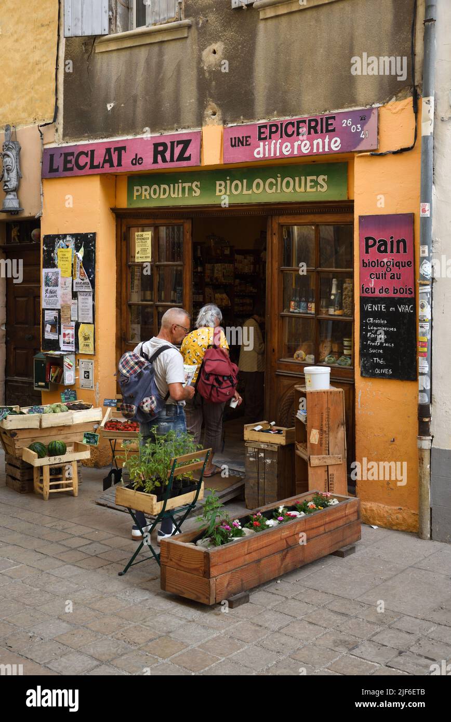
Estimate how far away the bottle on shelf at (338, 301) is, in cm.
753.1
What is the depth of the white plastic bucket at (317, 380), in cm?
683.6
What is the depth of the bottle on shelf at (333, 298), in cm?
757.4
